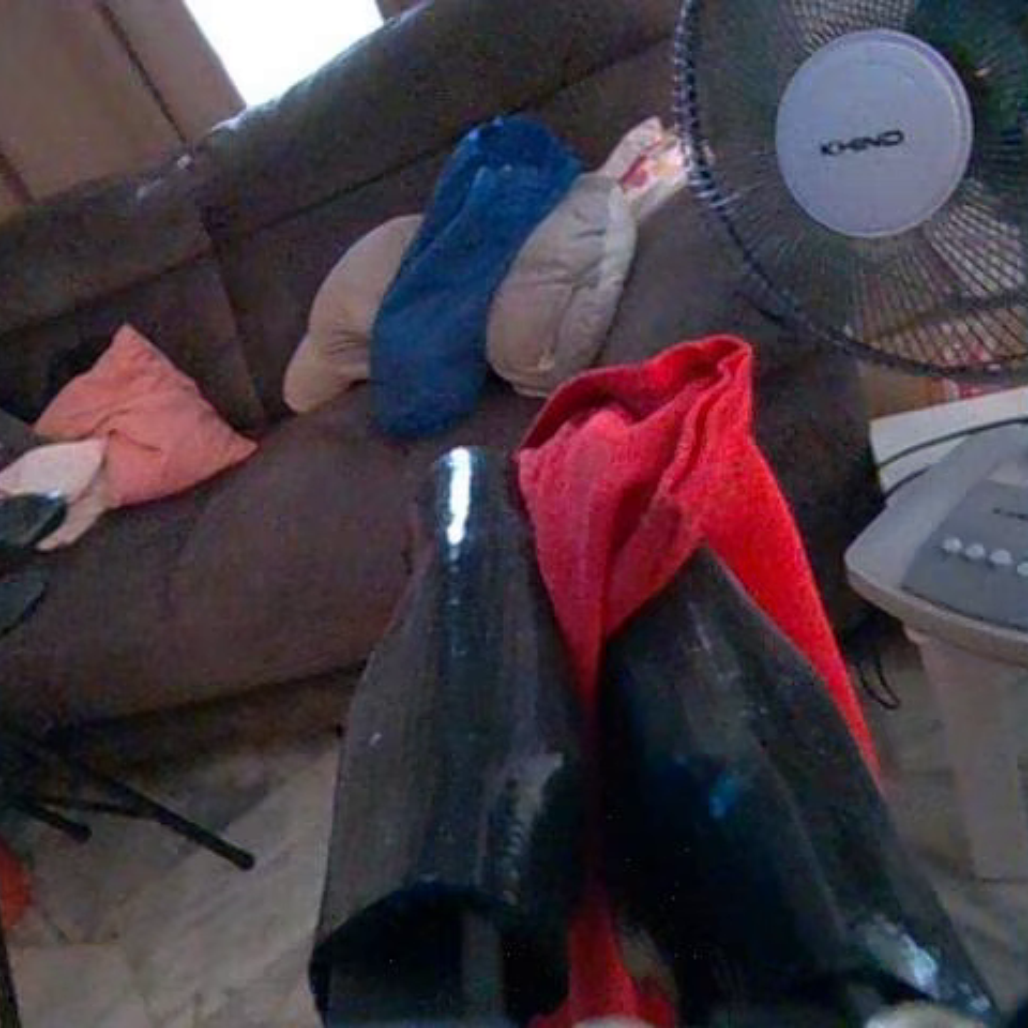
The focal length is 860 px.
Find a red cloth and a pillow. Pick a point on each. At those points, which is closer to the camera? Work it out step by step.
Red cloth: pixel (643, 470), depth ≈ 6.9 cm
Pillow: pixel (557, 300), depth ≈ 94.1 cm
Compare the depths: 6.9 < 94.1
Closer: red cloth
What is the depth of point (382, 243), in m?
1.165
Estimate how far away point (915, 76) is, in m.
0.431
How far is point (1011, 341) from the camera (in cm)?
50.6
